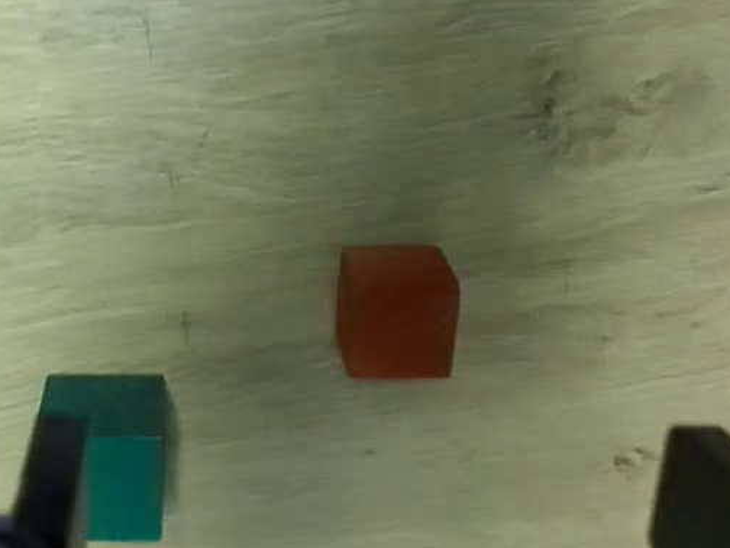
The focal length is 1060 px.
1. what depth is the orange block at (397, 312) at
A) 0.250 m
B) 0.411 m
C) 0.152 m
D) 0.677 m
B
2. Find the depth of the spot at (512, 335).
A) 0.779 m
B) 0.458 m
B
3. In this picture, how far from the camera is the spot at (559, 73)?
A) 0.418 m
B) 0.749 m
A
